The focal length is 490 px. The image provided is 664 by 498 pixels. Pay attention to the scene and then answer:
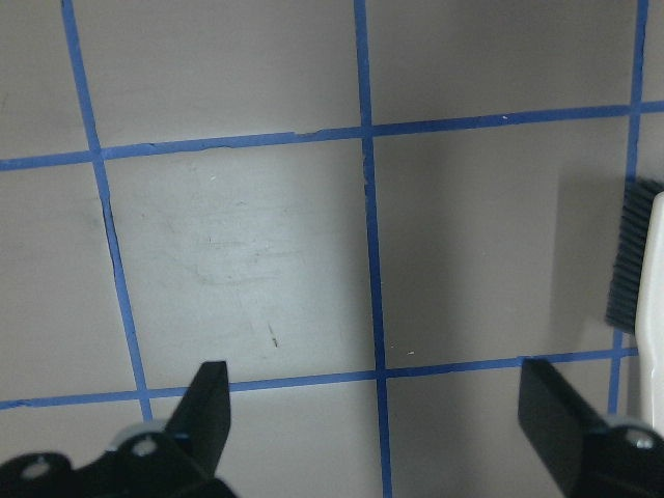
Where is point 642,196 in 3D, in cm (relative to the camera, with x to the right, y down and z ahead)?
(28.0, -4.8, 44.9)

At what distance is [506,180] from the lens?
442 millimetres

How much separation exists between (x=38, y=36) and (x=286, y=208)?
24.8 centimetres

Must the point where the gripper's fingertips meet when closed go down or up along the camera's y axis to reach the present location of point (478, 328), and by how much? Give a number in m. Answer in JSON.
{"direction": "down", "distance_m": 0.041}

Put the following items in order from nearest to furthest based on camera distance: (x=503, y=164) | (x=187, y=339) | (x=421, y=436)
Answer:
(x=503, y=164)
(x=187, y=339)
(x=421, y=436)

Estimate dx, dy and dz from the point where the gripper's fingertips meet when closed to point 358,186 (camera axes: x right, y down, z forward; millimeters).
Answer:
(5, -94, 280)

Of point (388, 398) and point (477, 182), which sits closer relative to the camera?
point (477, 182)

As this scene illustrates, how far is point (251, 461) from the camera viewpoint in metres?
0.507

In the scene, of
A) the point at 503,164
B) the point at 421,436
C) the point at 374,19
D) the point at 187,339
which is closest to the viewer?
the point at 374,19

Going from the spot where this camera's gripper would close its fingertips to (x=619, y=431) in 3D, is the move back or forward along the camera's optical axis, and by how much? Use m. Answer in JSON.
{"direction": "back", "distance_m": 0.058}

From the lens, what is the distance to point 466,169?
0.439 m

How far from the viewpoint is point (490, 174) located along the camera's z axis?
441 mm

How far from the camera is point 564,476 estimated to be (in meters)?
0.113

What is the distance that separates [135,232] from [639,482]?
0.436 m

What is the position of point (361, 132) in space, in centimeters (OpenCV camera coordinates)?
(1.9, -10.2, 42.8)

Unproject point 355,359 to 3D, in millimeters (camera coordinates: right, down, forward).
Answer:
(15, 111, 482)

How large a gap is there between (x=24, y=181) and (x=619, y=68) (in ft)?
1.748

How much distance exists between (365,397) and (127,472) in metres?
0.422

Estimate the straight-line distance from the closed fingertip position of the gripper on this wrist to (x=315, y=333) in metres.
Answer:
0.320

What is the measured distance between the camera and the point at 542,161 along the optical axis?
1.441 feet

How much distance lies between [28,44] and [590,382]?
0.608 m

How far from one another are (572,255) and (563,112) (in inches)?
5.26

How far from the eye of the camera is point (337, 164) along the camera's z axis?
434 millimetres

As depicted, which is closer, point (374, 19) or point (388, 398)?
point (374, 19)

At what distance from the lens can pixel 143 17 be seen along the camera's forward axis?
399 mm

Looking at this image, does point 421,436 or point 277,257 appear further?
point 421,436

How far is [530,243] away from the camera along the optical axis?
18.03 inches
